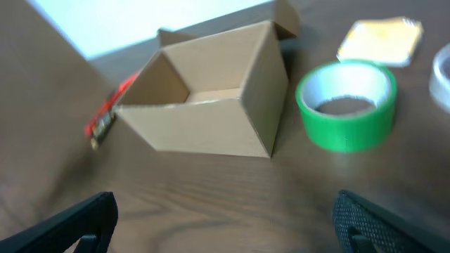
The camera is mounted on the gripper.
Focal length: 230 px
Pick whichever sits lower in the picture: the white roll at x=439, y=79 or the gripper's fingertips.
the gripper's fingertips
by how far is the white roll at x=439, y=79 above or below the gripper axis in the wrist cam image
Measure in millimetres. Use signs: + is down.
-22
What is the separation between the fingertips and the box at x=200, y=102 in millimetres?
135
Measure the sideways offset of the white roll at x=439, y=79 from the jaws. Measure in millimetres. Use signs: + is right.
203
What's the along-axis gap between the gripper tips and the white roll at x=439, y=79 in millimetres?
141
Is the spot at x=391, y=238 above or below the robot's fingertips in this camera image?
below
